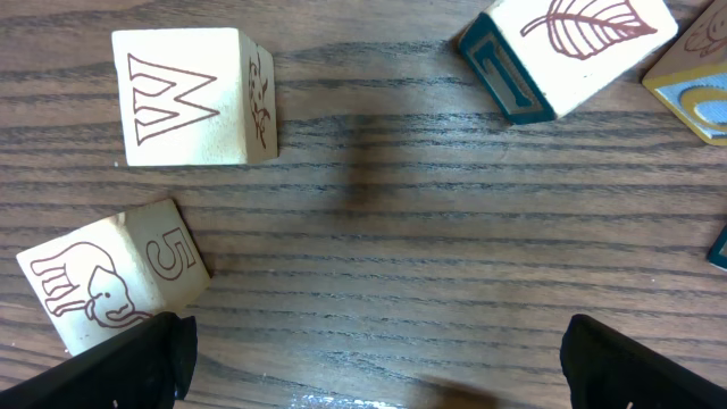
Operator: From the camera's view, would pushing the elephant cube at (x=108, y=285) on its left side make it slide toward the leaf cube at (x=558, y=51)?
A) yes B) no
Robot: A) yes
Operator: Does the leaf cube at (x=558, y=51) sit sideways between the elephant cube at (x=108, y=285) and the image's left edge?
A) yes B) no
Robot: B) no
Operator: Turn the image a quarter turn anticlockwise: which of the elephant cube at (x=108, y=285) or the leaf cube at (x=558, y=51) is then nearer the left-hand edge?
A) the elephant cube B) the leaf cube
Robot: B) the leaf cube
